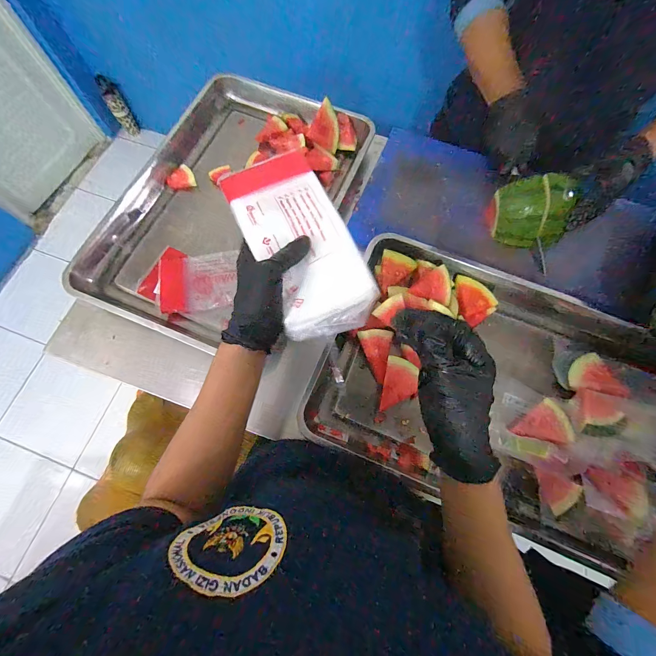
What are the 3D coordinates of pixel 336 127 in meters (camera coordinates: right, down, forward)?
(0.017, -0.423, 0.645)

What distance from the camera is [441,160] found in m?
0.643

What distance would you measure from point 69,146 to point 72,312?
171.2 centimetres

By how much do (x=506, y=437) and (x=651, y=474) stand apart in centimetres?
19.8

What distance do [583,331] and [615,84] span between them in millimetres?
405

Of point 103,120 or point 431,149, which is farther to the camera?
point 103,120

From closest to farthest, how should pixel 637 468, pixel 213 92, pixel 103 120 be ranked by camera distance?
pixel 637 468
pixel 213 92
pixel 103 120

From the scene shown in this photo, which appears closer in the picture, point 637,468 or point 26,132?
point 637,468

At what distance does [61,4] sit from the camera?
1.267 m

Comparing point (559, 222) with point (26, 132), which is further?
point (26, 132)

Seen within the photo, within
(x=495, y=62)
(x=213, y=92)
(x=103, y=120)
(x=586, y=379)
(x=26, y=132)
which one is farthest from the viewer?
(x=103, y=120)

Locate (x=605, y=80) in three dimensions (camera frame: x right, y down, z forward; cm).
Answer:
(45.4, -40.8, 50.8)

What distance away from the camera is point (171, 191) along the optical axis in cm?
63.9

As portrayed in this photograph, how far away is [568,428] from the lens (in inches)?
18.88

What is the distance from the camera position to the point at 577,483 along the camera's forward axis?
17.82 inches

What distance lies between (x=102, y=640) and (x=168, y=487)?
104 mm

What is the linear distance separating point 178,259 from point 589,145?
30.53 inches

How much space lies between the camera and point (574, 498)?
448mm

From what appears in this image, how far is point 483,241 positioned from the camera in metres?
0.603

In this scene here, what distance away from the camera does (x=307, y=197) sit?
344 millimetres

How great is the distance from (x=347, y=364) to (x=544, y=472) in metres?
0.340

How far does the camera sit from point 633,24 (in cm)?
45.9

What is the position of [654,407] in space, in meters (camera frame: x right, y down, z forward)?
(0.494, 0.121, 0.472)
